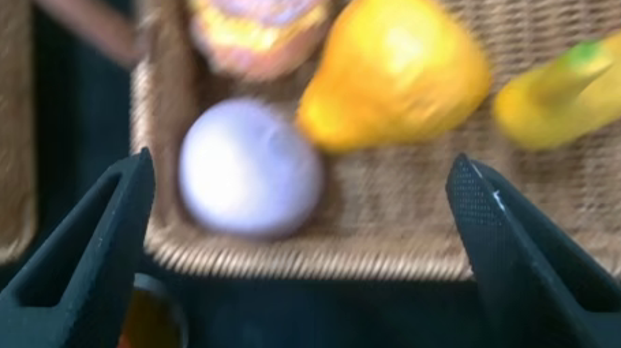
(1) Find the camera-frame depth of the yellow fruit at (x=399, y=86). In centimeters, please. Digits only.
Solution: 17.7
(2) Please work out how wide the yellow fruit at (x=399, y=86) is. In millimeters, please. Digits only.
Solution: 78
